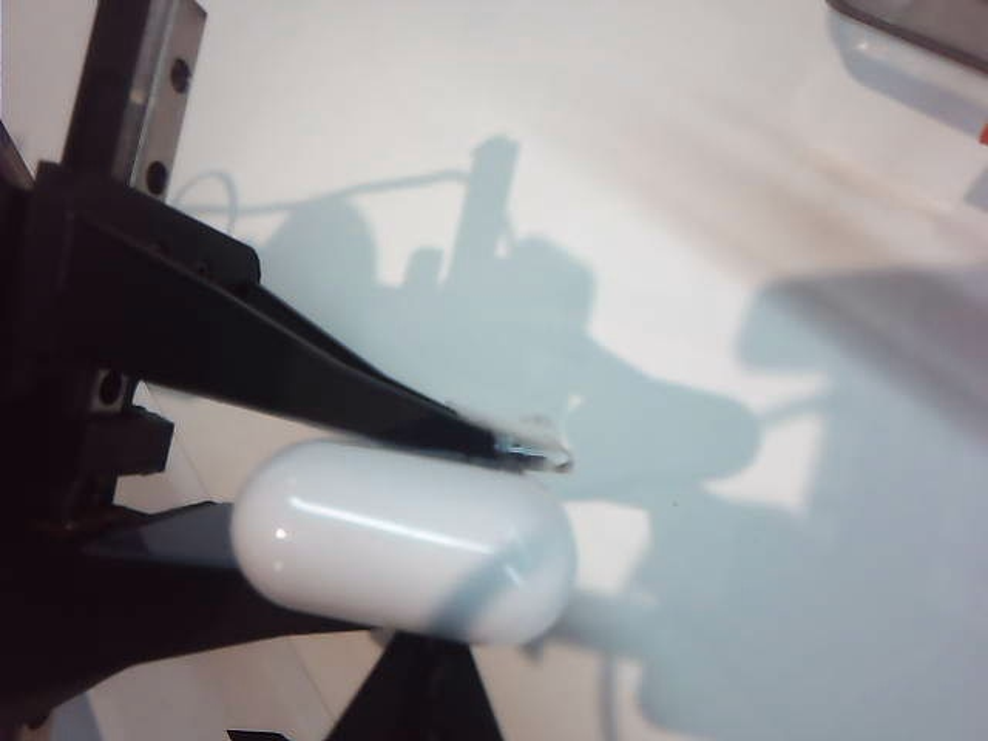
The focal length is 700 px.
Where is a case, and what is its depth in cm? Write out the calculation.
Location: (403, 541)
Opposite edges: (234, 511), (575, 573)
Span in the image = sqrt((575 - 234)**2 + (573 - 511)**2) = 347 px
Real span ~ 4.3 cm
Distance from the camera = focal length * real span / span in the image = 700 * 4.3 / 347 = 8.7 cm
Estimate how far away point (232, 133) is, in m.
0.345
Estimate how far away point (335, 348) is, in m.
0.140
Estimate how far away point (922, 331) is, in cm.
17.6
